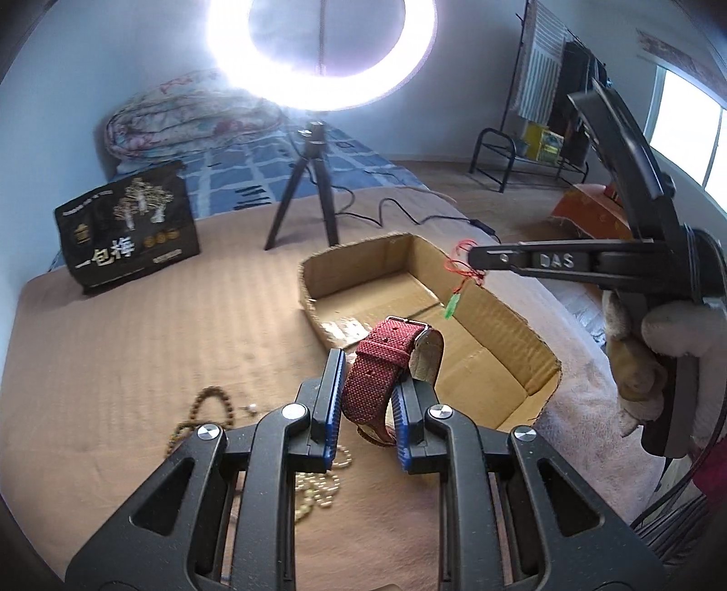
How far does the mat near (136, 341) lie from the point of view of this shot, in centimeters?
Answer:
Roughly 25.7 centimeters.
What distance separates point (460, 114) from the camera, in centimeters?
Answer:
About 171.5 centimeters.
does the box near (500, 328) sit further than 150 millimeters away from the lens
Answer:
Yes.
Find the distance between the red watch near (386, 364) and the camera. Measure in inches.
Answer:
3.9 inches or so.
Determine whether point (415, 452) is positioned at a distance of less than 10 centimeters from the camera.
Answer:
Yes.
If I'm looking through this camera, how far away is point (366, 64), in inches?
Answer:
It's 10.1 inches away.
